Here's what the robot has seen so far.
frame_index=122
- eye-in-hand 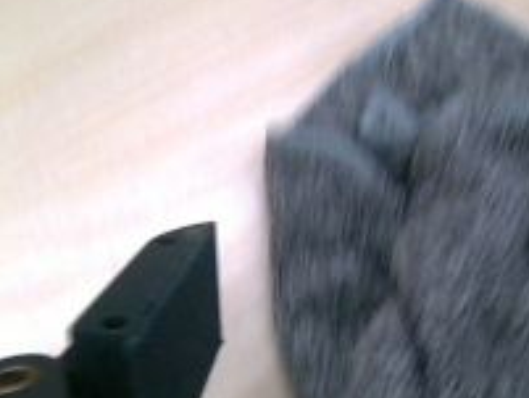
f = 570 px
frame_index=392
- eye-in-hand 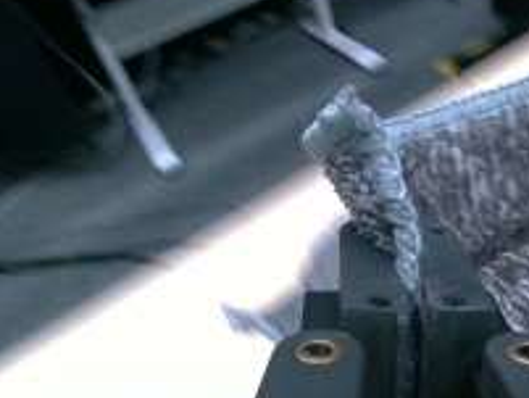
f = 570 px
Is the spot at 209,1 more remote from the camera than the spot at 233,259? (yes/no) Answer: yes
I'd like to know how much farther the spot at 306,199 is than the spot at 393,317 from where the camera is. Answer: around 40.3 cm
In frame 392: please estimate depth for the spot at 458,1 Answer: around 219.7 cm
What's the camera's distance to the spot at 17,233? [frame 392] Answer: around 181.6 cm
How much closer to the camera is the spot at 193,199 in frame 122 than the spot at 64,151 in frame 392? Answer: 195.0 cm
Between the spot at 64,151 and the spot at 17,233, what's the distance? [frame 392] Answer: around 41.6 cm
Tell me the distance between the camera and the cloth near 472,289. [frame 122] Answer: around 16.5 cm
